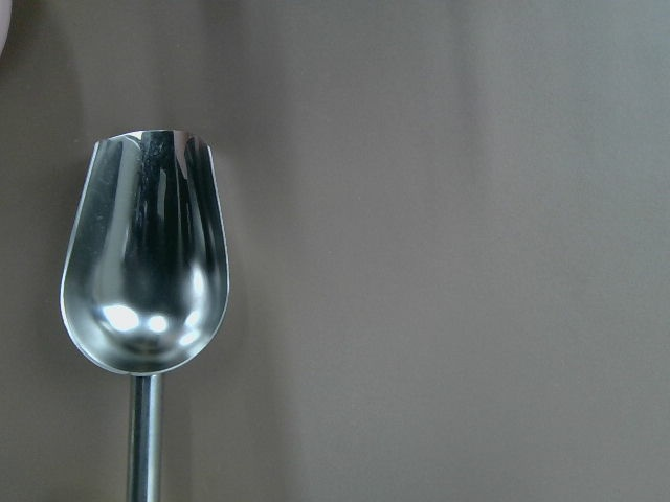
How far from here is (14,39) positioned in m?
0.307

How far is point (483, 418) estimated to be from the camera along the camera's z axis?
32.3cm

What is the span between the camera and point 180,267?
0.291 m

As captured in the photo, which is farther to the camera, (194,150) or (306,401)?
(306,401)

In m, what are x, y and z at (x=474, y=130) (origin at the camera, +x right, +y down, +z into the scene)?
(0.087, -0.075, 0.305)

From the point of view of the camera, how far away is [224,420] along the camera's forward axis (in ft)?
1.076

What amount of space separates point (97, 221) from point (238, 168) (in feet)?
0.293

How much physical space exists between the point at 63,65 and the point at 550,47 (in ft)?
1.006

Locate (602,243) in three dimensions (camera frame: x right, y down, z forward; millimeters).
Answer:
(170, -4, 309)

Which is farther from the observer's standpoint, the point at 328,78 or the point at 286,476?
the point at 286,476

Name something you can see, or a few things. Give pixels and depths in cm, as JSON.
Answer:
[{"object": "metal scoop", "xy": [146, 260], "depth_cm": 28.8}]

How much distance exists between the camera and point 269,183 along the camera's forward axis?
12.28 inches

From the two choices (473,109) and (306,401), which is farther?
(306,401)

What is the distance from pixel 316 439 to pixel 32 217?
240 millimetres

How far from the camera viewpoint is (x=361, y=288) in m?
0.317

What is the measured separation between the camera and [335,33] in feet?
0.989

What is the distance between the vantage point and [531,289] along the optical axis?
12.35 inches

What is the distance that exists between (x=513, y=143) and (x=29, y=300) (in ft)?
1.094
